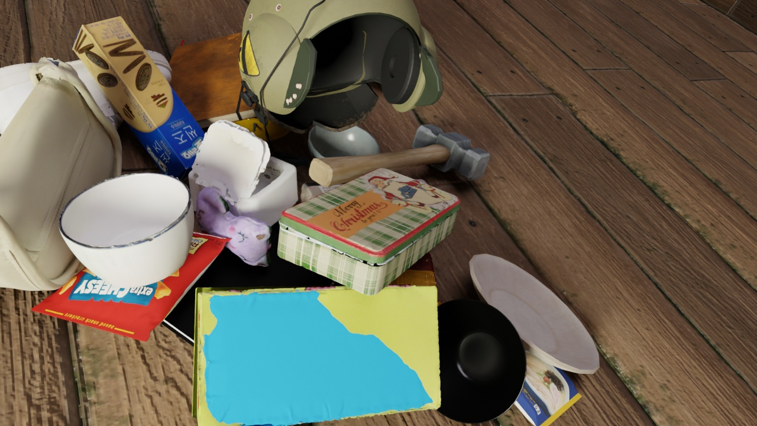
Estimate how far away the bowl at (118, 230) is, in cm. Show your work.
Endpoints: (59, 226), (193, 226)
True size ~ 12.7 cm
Size in pixels = 193 - 59 = 134 px
Focal length ~ 540 px
Distance = focal length * true size / size in pixels = 540 * 12.7 / 134 = 51.2 cm
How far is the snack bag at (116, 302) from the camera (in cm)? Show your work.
Endpoints: (32, 310), (225, 245)
True size ~ 20.5 cm
Size in pixels = sqrt((225 - 32)**2 + (310 - 245)**2) = 204 px
Distance = focal length * true size / size in pixels = 540 * 20.5 / 204 = 54.3 cm
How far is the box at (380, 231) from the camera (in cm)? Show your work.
Endpoints: (278, 222), (455, 222)
True size ~ 18.3 cm
Size in pixels = 455 - 278 = 177 px
Distance = focal length * true size / size in pixels = 540 * 18.3 / 177 = 55.8 cm
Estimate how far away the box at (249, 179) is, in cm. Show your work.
Endpoints: (195, 157), (298, 197)
True size ~ 13.0 cm
Size in pixels = sqrt((298 - 195)**2 + (197 - 157)**2) = 110 px
Distance = focal length * true size / size in pixels = 540 * 13.0 / 110 = 63.8 cm
